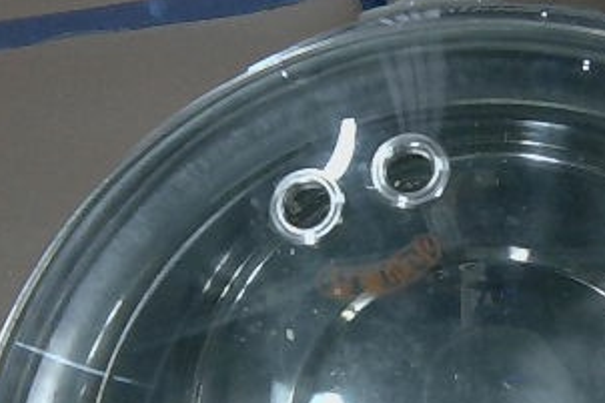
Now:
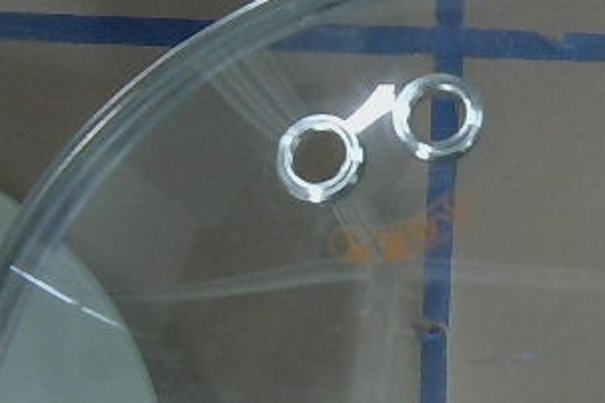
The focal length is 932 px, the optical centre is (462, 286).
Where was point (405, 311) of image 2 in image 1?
out of view
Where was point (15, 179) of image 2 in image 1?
out of view
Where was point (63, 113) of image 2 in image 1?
out of view
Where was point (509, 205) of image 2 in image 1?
out of view
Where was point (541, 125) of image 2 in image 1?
out of view
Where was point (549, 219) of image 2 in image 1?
out of view
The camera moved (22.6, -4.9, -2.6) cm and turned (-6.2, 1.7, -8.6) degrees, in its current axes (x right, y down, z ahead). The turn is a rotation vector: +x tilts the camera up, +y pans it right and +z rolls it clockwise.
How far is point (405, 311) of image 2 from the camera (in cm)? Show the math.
In image 1: out of view, so can't triangulate
Depth ≈ 35.5 cm
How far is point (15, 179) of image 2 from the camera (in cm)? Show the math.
In image 1: out of view, so can't triangulate
Depth ≈ 35.2 cm
